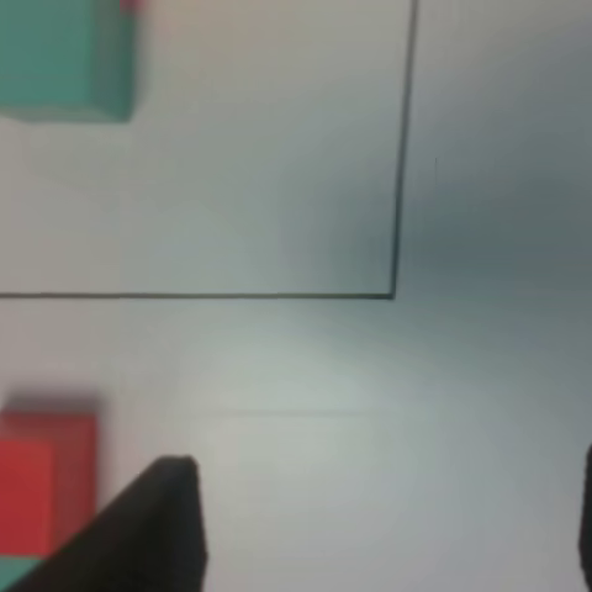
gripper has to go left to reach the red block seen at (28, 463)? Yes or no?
Yes.
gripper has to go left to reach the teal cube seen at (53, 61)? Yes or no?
Yes.
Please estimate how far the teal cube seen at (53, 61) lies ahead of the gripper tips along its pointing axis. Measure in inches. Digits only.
6.5
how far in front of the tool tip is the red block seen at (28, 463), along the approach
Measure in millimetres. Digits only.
116
